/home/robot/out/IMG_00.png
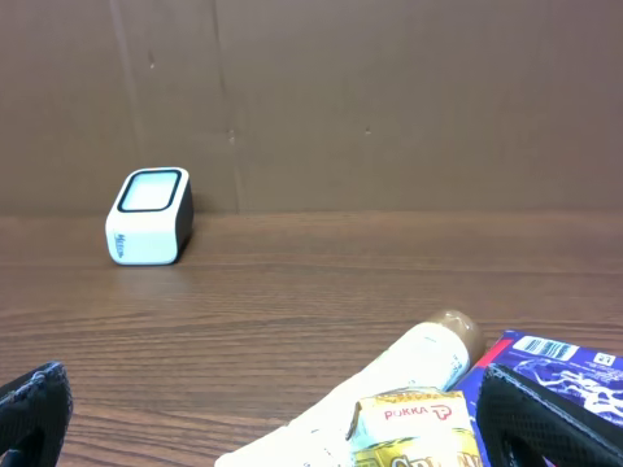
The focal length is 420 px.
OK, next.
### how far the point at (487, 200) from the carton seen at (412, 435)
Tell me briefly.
Approximately 491 millimetres.

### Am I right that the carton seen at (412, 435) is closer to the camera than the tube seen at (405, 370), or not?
yes

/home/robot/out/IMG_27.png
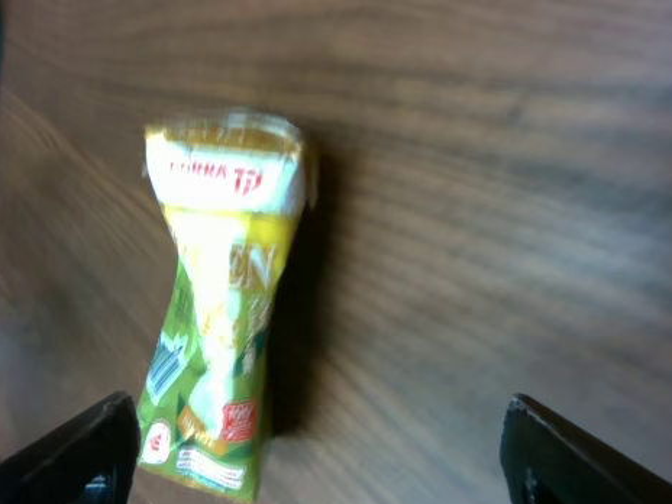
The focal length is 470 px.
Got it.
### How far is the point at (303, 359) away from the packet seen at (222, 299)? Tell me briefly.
Roughly 61 millimetres in a straight line.

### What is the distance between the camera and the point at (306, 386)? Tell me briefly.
The depth is 192 millimetres.

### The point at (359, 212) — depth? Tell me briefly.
Around 171 millimetres.

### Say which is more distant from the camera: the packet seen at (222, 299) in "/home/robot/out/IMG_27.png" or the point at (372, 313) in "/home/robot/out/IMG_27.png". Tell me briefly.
The point at (372, 313) in "/home/robot/out/IMG_27.png" is further.

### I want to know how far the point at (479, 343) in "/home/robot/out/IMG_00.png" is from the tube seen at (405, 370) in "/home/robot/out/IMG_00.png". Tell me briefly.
roughly 75 millimetres

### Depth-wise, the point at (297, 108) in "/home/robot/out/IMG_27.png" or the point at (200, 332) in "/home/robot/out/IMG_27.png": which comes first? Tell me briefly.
The nearer one is the point at (200, 332) in "/home/robot/out/IMG_27.png".

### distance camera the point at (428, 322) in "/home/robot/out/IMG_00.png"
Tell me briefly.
Approximately 327 millimetres.

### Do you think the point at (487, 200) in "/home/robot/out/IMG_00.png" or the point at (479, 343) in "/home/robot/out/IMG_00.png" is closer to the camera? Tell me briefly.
Closer: the point at (479, 343) in "/home/robot/out/IMG_00.png"

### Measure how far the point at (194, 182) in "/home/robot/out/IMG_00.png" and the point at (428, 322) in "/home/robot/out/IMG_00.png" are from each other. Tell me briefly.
I get 438 millimetres.

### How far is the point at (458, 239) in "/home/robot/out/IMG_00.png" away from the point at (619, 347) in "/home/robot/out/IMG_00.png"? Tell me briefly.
Roughly 208 millimetres in a straight line.

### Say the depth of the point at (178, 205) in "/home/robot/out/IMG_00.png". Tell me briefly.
510 millimetres, roughly.

